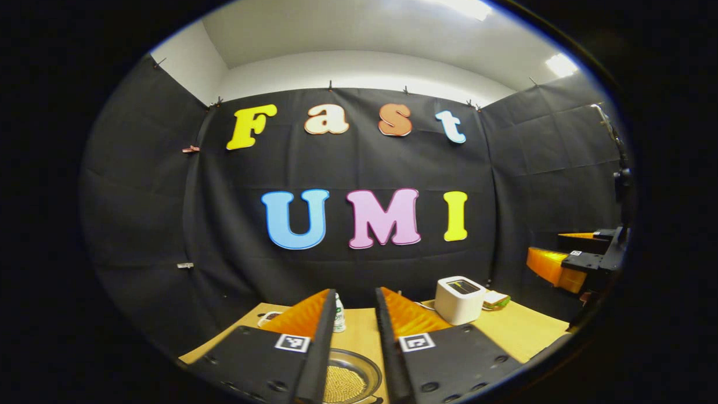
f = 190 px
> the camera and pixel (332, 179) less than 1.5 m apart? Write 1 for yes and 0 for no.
1
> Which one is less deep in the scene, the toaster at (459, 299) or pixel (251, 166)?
toaster at (459, 299)
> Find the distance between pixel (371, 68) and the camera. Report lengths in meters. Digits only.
1.02
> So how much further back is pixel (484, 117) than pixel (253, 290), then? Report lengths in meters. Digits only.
0.24
